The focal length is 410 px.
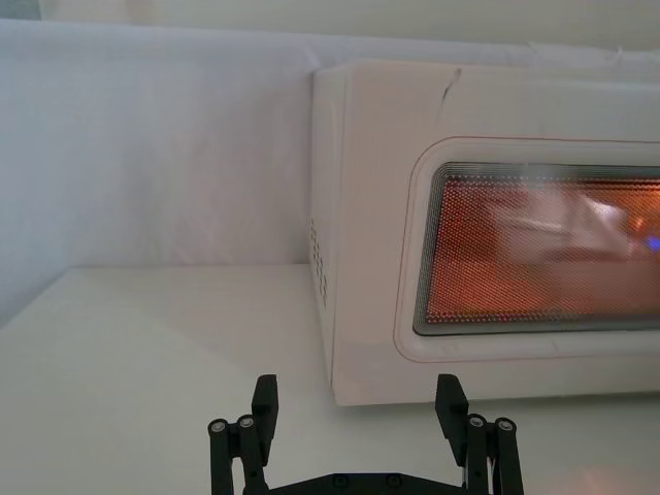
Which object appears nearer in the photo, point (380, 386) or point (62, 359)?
point (380, 386)

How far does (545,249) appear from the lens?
0.289 meters

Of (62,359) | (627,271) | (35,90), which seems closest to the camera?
(627,271)

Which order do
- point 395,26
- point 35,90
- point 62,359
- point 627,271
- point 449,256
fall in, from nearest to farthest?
point 449,256, point 627,271, point 62,359, point 35,90, point 395,26

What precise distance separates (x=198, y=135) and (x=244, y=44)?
0.120 meters

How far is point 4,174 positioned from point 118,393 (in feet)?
1.115

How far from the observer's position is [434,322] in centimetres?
29.3

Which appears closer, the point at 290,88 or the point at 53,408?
the point at 53,408

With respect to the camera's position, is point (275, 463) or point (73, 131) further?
point (73, 131)

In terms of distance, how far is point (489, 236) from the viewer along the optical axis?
27.7 cm

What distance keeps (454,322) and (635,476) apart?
168 millimetres

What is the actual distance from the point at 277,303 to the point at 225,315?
63mm

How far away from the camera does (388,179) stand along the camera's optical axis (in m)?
0.245

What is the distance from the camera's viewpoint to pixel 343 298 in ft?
0.913

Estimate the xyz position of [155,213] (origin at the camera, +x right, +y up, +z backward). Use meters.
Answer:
(-0.233, 0.044, -0.533)

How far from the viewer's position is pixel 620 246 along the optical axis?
295mm

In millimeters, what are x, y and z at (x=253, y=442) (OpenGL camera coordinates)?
(-28, -67, -140)

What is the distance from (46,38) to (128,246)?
0.833 feet

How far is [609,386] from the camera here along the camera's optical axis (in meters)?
0.328

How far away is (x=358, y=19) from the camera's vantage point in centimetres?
55.5

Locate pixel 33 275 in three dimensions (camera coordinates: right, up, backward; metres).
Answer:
(-0.402, -0.038, -0.543)

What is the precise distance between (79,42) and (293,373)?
1.417 feet

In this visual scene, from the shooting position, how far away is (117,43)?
457 mm
